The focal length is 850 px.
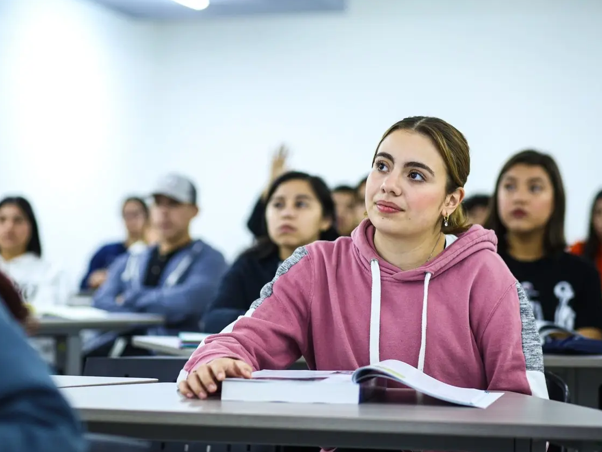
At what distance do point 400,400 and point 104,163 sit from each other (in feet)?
23.5

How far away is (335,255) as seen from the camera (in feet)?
6.49

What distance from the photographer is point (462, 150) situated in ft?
6.58

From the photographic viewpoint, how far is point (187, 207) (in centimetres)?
473

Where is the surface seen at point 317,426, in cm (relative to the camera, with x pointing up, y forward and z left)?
(-29, 122, -2)

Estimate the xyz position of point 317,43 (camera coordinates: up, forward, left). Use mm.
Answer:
(1805, 8469, -166)

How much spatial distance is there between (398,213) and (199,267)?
2770 millimetres

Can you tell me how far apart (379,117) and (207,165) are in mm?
1835

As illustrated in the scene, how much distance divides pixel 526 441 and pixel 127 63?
311 inches

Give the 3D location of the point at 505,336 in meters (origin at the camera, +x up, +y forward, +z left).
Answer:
(-0.23, 1.77, -0.42)

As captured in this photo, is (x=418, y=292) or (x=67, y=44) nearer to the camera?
(x=418, y=292)

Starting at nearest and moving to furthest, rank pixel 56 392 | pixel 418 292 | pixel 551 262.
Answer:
pixel 56 392
pixel 418 292
pixel 551 262

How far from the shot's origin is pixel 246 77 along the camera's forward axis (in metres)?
8.67

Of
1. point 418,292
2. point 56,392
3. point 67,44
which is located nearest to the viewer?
point 56,392

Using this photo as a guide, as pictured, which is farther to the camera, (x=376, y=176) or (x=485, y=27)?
(x=485, y=27)

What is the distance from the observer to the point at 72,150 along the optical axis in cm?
772

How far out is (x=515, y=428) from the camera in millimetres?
1190

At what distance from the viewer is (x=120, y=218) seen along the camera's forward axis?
835cm

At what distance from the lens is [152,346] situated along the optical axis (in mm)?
2956

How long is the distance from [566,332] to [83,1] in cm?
633

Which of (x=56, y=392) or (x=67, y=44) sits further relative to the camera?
(x=67, y=44)

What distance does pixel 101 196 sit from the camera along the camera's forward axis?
8.20 meters

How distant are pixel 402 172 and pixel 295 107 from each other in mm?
6680
